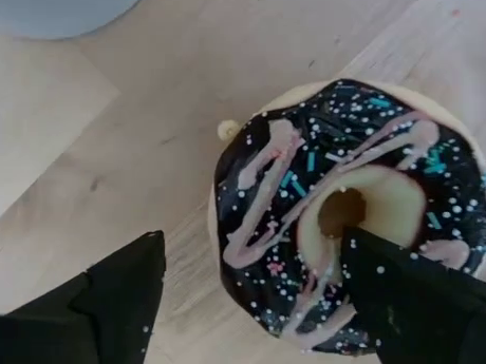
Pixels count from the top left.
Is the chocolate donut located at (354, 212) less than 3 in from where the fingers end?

yes

